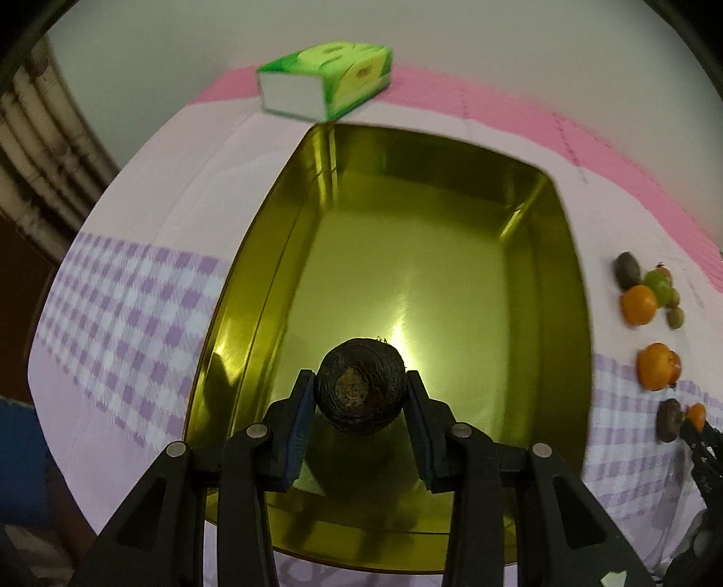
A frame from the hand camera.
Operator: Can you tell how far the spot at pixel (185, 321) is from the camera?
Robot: 153 millimeters
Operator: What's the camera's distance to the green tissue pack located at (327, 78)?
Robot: 186 millimeters
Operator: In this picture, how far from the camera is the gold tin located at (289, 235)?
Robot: 154 millimeters
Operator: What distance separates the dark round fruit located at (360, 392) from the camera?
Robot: 103 millimeters
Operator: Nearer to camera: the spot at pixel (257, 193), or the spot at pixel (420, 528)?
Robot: the spot at pixel (420, 528)
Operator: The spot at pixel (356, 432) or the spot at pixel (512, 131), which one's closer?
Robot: the spot at pixel (356, 432)
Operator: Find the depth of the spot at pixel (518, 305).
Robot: 160 millimeters
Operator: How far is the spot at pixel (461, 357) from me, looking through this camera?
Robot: 147 millimeters
